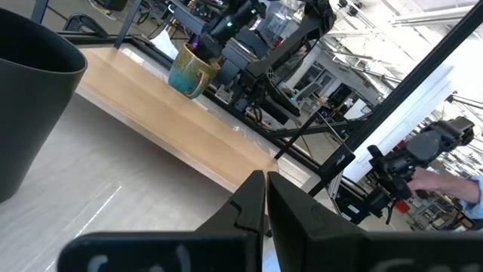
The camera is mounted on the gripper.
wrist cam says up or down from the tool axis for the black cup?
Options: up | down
up
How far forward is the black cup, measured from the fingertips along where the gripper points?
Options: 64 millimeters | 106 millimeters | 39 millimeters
106 millimeters
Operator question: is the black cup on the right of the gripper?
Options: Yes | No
No
